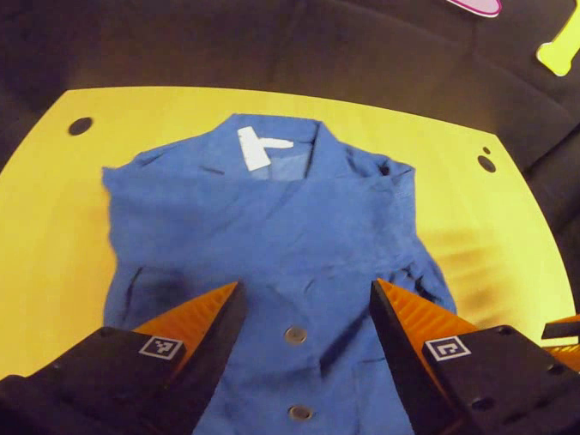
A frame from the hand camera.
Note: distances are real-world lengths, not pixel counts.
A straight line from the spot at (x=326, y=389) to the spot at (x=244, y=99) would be fifty centimetres long.
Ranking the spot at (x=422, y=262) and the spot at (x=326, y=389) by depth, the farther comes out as the spot at (x=422, y=262).
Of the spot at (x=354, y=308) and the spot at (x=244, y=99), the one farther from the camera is the spot at (x=244, y=99).
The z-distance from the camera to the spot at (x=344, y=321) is twenty-six centimetres.
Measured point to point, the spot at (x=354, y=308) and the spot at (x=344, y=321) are two centimetres apart.
